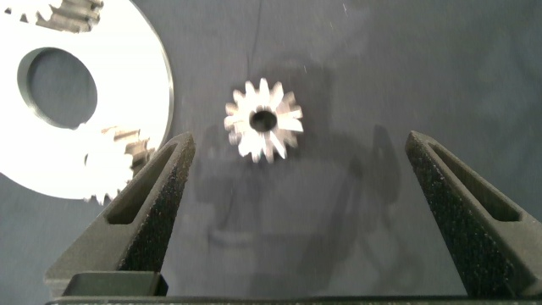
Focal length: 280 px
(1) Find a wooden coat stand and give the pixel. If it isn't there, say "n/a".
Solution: n/a
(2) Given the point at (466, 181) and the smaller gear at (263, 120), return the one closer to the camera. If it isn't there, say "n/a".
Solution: point at (466, 181)
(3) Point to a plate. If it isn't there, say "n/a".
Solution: (118, 93)
